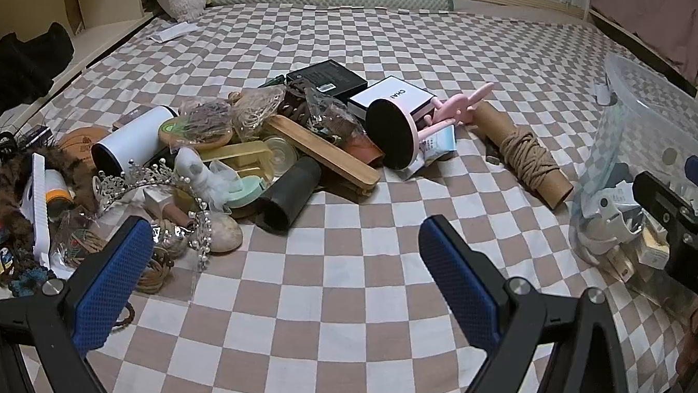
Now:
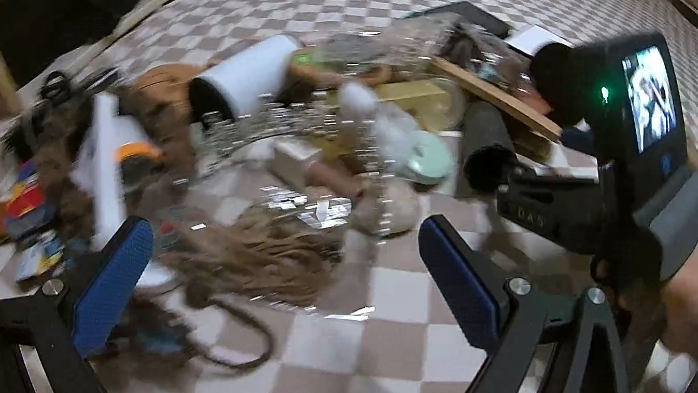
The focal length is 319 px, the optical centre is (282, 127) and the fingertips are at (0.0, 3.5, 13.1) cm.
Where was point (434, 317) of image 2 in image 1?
[236, 307]
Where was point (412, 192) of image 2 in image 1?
[232, 224]
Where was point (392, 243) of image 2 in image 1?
[217, 258]
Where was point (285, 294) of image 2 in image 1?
[142, 285]
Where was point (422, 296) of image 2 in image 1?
[233, 293]
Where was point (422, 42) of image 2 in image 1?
[261, 110]
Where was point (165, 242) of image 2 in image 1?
[73, 252]
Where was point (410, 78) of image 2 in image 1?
[249, 139]
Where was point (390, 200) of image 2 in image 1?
[213, 229]
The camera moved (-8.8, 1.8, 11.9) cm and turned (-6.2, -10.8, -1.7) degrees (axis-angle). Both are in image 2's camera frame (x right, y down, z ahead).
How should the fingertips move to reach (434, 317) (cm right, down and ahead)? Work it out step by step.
Same point in image 1: (236, 307)
Lens distortion: too large to triangulate
Estimated depth ≈ 15.3 cm
Right of the camera ≈ 9.2 cm
Down from the camera ≈ 11.6 cm
Offset = (right, down, depth) - fingertips = (9.2, 11.6, 15.3) - (0.0, 3.5, 13.1) = (9.2, 8.1, 2.2) cm
Between the fingers? no
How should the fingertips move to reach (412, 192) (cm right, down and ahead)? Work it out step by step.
Same point in image 1: (232, 224)
Lens distortion: too large to triangulate
Estimated depth ≈ 21.8 cm
Right of the camera ≈ 9.5 cm
Down from the camera ≈ 4.8 cm
Offset = (right, down, depth) - fingertips = (9.5, 4.8, 21.8) - (0.0, 3.5, 13.1) = (9.5, 1.3, 8.7) cm
Between the fingers? no
